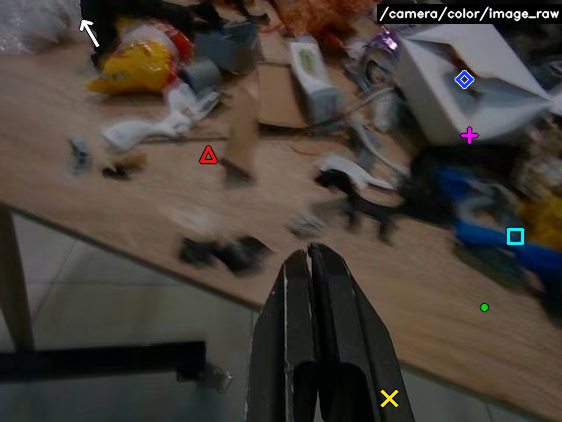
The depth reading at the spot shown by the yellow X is 6.4 cm.
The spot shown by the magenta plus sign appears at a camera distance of 31.2 cm.
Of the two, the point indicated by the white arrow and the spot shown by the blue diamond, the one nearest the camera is the spot shown by the blue diamond.
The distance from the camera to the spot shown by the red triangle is 30.0 cm.
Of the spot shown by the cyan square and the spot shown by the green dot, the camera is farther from the spot shown by the cyan square.
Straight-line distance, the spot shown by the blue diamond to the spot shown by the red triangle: 24.4 cm.
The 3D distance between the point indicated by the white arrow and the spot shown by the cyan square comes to 47.3 cm.
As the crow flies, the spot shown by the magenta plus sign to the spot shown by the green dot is 15.0 cm.
